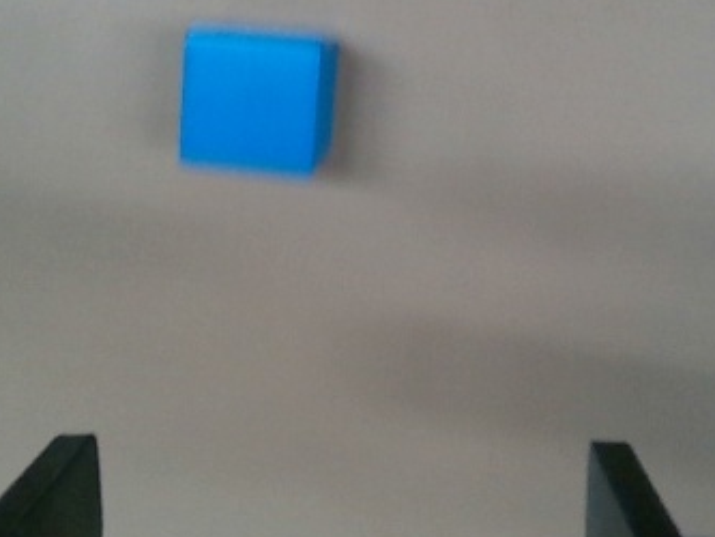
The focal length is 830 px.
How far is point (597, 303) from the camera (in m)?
0.36
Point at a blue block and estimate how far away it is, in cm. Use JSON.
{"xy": [256, 84], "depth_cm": 29.3}
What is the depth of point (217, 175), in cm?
35.4
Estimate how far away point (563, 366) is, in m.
0.36
